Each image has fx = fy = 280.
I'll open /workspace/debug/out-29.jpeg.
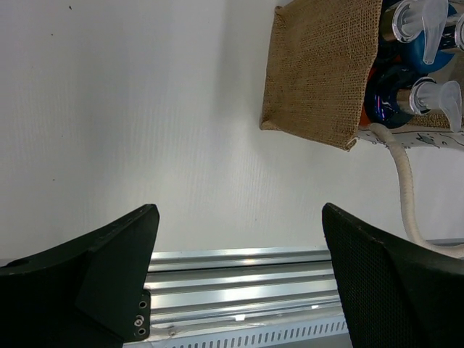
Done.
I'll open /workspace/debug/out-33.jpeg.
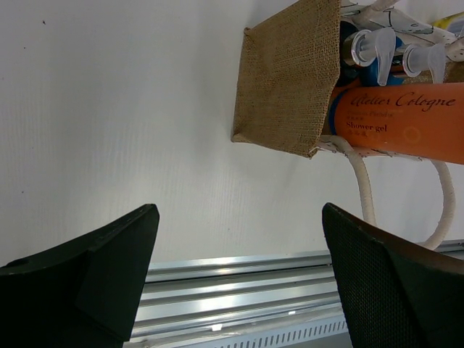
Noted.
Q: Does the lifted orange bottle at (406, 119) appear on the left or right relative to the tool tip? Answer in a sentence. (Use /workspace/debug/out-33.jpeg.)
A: To center on the lifted orange bottle at (406, 119), the arm must translate right.
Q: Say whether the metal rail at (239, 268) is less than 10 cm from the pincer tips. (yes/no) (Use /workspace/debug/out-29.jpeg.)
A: No.
